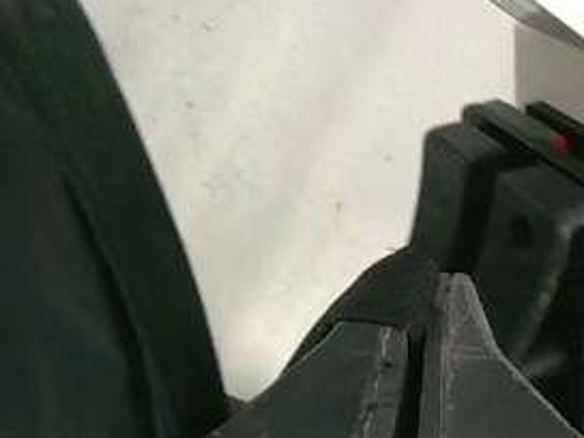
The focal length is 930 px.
Please identify which of point column 383, row 50 and point column 524, row 155 is nearest the camera.
It looks like point column 524, row 155 is nearer.
Taking depth into account, what's the distance between point column 524, row 155 and point column 228, row 207? No need to be exact.
Estimated: 267 mm.
For this image, determine the depth of point column 346, row 71. No need to be exact.
Roughly 500 mm.
So how far away from us is point column 336, row 18 in this picture? No need to be exact.
The camera is 494 mm from point column 336, row 18.
How much distance separates the camera from point column 363, row 230? No need to be exact.
508 mm.
